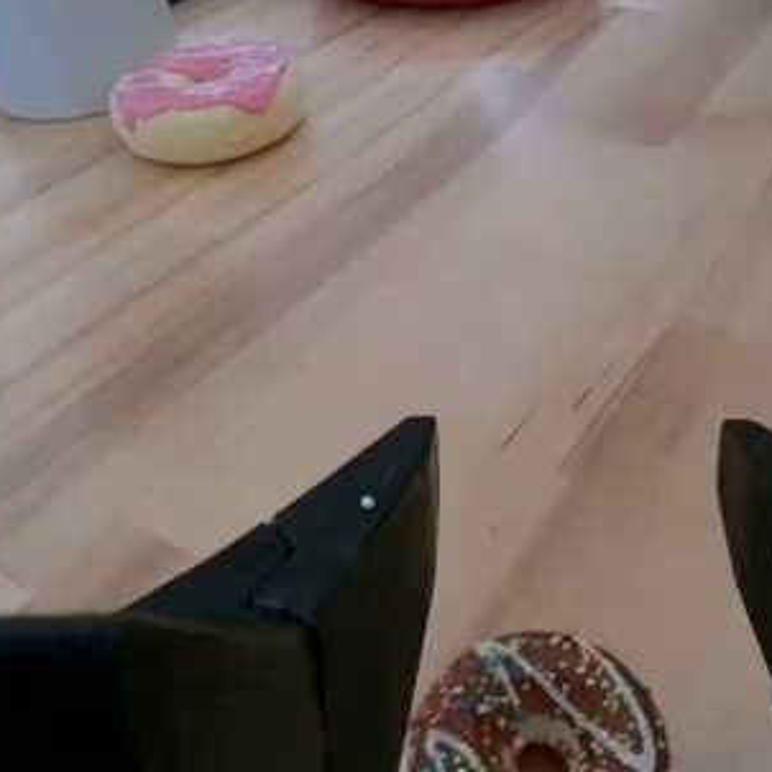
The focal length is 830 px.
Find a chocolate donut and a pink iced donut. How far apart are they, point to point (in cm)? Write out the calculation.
Chocolate donut: at (538, 691), depth ≈ 15.2 cm
Pink iced donut: at (208, 103), depth ≈ 33.5 cm
Difference across the image ≈ 20.2 cm
Depth difference = 33.5 − 15.2 = 18.3 cm
Total distance = √(difference across the image² + depth difference²) = √(20.2² + 18.3²) = 27.3 cm
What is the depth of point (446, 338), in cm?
25.9
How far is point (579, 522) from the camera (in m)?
0.204
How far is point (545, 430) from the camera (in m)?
0.229
